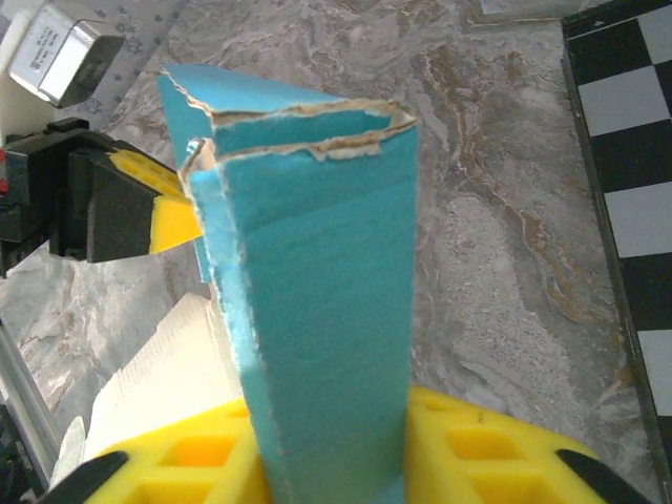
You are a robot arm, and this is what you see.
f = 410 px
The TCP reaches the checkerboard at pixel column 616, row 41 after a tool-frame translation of 17.9 cm right, 8.3 cm up and 22.4 cm forward.
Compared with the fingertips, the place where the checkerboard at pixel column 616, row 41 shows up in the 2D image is higher.
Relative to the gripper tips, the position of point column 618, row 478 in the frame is lower.
